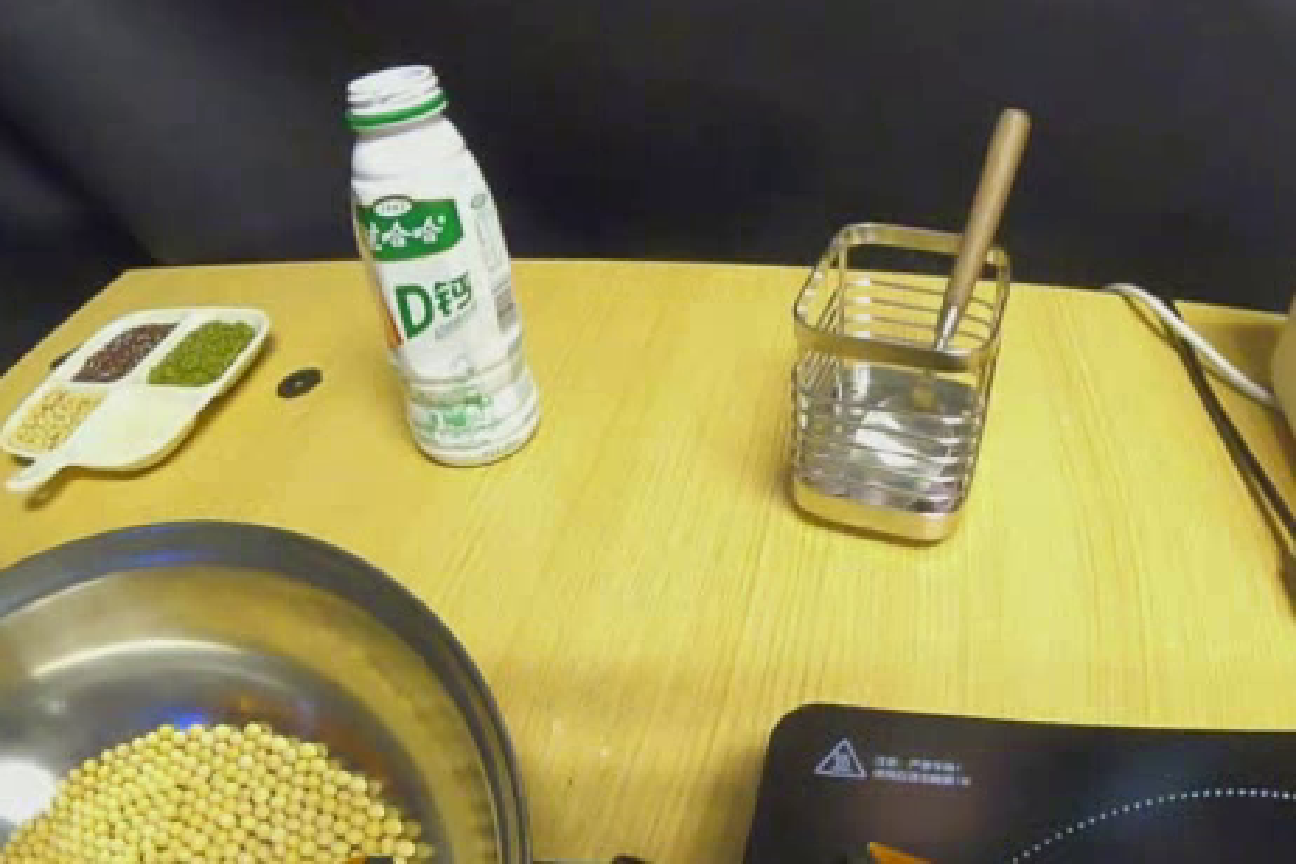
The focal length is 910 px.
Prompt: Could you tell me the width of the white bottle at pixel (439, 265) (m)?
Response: around 0.060 meters

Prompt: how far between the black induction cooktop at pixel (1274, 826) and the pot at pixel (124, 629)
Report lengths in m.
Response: around 0.365 meters

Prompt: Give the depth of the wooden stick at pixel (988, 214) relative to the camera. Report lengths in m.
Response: around 0.350 meters

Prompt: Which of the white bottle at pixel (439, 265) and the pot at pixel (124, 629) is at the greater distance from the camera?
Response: the white bottle

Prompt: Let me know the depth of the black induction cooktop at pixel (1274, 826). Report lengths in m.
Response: around 0.183 meters

